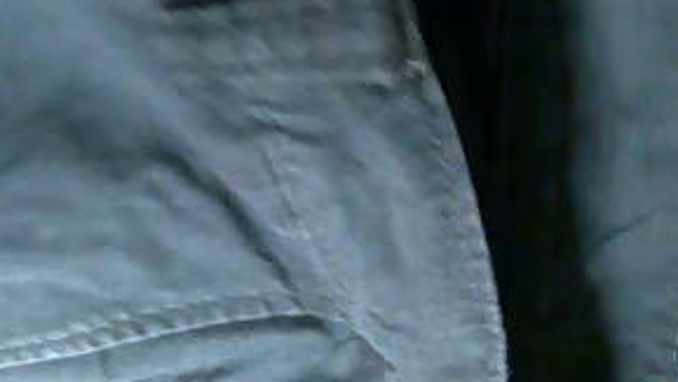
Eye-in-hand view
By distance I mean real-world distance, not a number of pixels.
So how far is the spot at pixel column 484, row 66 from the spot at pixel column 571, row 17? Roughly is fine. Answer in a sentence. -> The distance separating the spot at pixel column 484, row 66 and the spot at pixel column 571, row 17 is roughly 21 mm.
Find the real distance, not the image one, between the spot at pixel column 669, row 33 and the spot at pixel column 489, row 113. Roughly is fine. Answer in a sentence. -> The vector from the spot at pixel column 669, row 33 to the spot at pixel column 489, row 113 has a length of 40 mm.
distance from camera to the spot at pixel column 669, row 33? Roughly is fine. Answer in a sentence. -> The depth of the spot at pixel column 669, row 33 is 161 mm.
